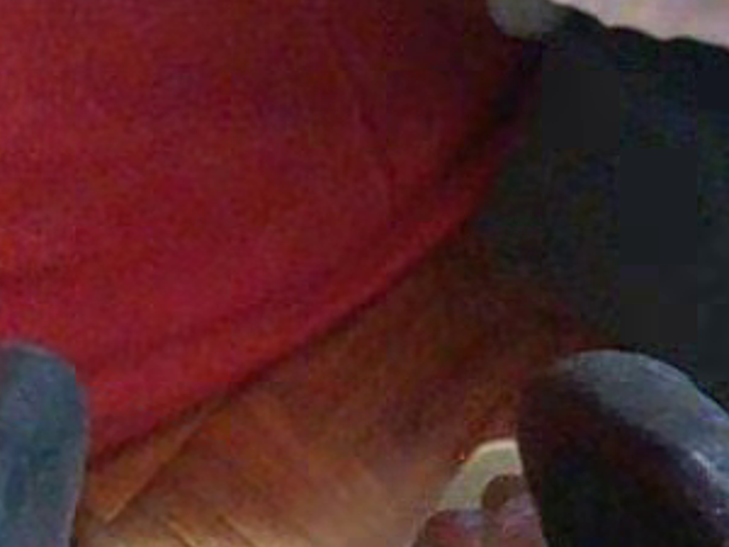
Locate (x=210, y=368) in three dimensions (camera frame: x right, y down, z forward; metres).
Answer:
(-0.082, 0.049, 0.499)

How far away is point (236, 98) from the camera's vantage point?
0.37 m

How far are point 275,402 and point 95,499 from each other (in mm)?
119

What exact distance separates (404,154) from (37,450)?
41.4cm

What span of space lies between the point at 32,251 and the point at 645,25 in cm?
21.9

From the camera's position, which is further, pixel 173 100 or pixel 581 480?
pixel 173 100

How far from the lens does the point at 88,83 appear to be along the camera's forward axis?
12.28 inches

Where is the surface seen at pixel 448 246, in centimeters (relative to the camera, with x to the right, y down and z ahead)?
(4.7, -1.5, 59.7)

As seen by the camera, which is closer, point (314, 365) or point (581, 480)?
point (581, 480)

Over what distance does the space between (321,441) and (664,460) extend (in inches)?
19.41

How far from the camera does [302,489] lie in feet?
1.81

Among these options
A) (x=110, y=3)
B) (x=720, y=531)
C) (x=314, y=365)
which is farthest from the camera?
(x=314, y=365)

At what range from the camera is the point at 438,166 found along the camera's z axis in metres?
0.51

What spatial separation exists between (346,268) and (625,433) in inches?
16.93

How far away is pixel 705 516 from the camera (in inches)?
2.87

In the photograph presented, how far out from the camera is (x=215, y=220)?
16.12 inches

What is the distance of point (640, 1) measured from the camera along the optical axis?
30.6 centimetres

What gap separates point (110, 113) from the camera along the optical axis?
0.33m

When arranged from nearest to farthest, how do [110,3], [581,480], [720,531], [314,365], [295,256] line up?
[720,531], [581,480], [110,3], [295,256], [314,365]

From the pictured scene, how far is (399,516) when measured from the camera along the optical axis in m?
0.55

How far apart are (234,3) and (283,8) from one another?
0.03 m

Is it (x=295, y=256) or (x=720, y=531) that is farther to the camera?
(x=295, y=256)

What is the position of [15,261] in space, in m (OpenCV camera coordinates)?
(-0.129, -0.005, 0.346)
